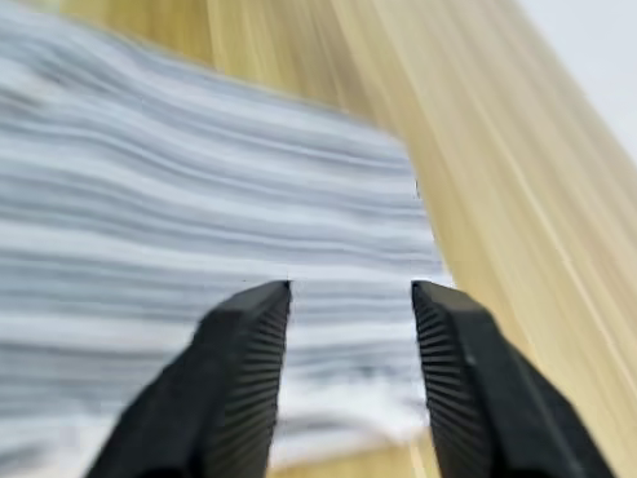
Could you estimate how far the shirt at (153, 253) is from the camera? Use a full sentence.
Answer:
Looking through the camera, the shirt at (153, 253) is about 18.3 cm away.
I want to know how far point (230, 428) is from the camera. Use a full sentence.
Answer:
Point (230, 428) sits 6.1 cm from the camera.
Tell me the distance between the shirt at (153, 253) and point (26, 451). Use a full sentence.
Answer:
The straight-line distance between the shirt at (153, 253) and point (26, 451) is 8.8 cm.
